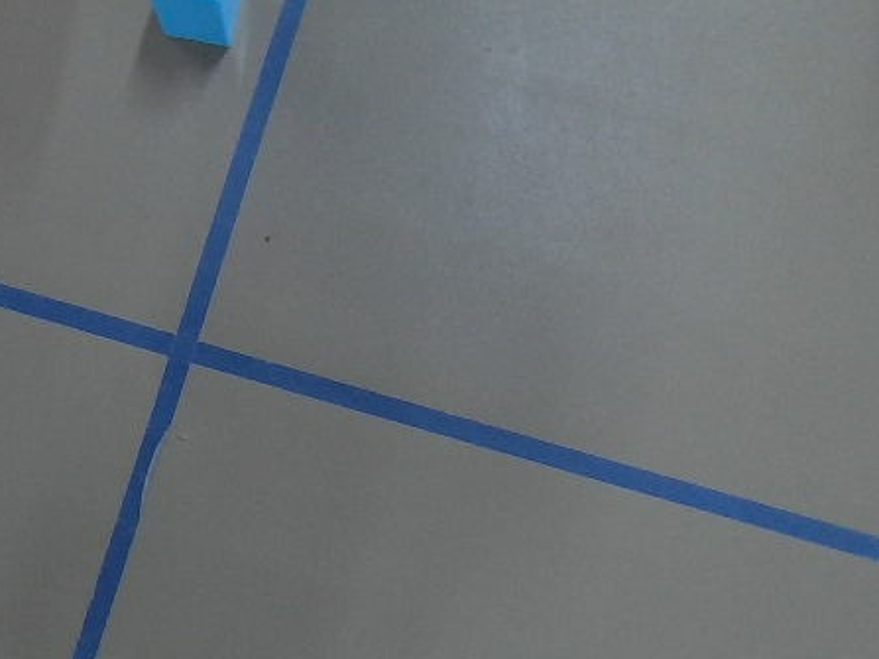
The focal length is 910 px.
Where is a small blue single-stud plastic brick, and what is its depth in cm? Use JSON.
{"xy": [205, 22], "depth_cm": 39.2}
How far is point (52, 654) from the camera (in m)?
0.388
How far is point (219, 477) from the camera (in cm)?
39.3
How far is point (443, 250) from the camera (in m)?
0.399
